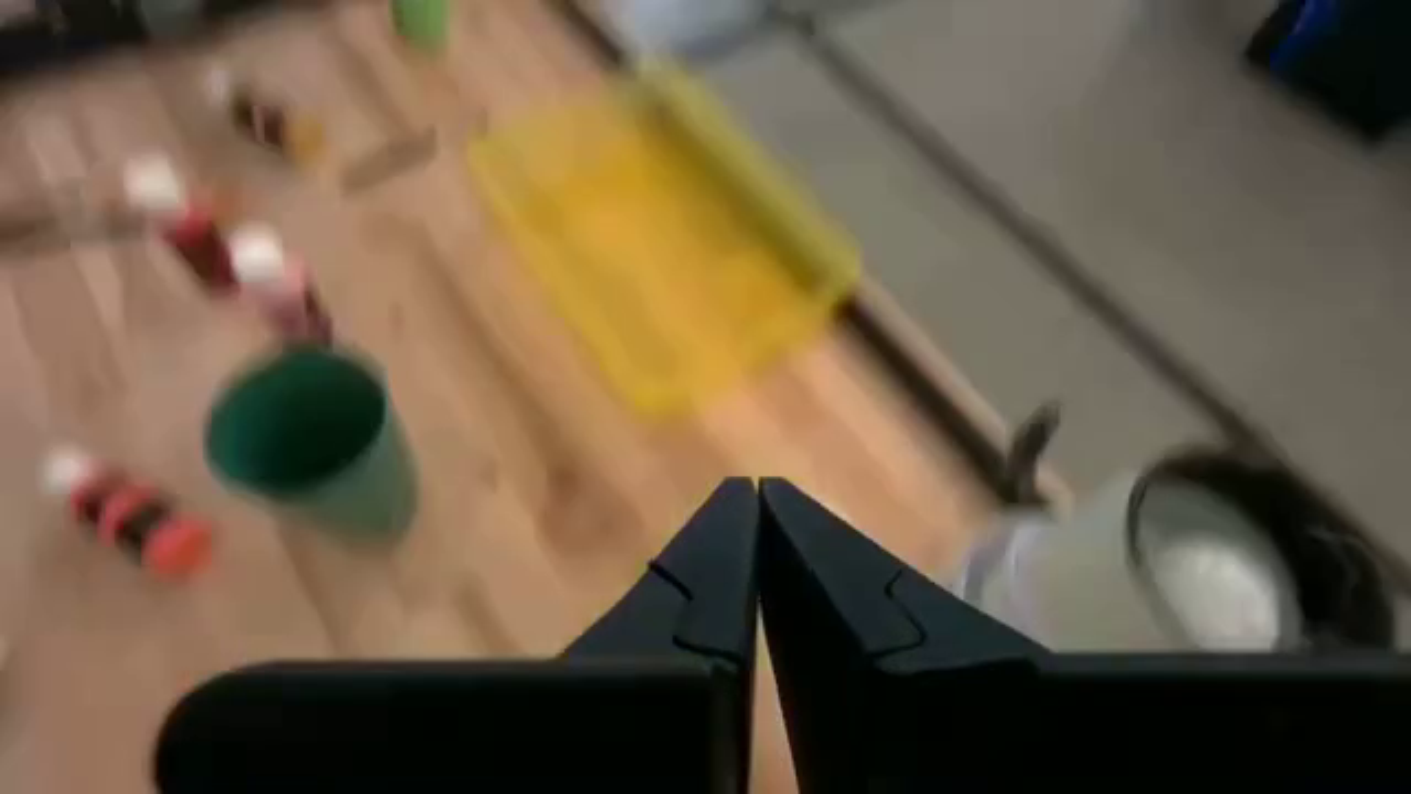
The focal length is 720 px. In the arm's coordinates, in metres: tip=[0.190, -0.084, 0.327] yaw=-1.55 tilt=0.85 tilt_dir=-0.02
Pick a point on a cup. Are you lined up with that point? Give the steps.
Cup: at (309, 442)
Going straight down, the gripper lands at: (690, 705)
Offset right in the picture ≈ -0.223 m
Offset up in the picture ≈ 0.131 m
Picture right, in the arm's axes = (cos(yaw), sin(yaw)) = (cos(-1.55), sin(-1.55)) = (0.021, -1.000)
Picture up, in the arm's axes = (-sin(yaw), cos(yaw)) = (1.000, 0.021)
Move = offset right × picture right + offset up × picture up = -0.223 × (0.021, -1.000) + 0.131 × (1.000, 0.021) = (0.126, 0.226) m
New position = tip + move = (0.190, -0.084) + (0.126, 0.226) = (0.316, 0.142) m
Length of the move = √(0.126² + 0.226²) = 0.259 m
Lined up (within 0.02 m)? 0.259 ≥ 0.02, so no
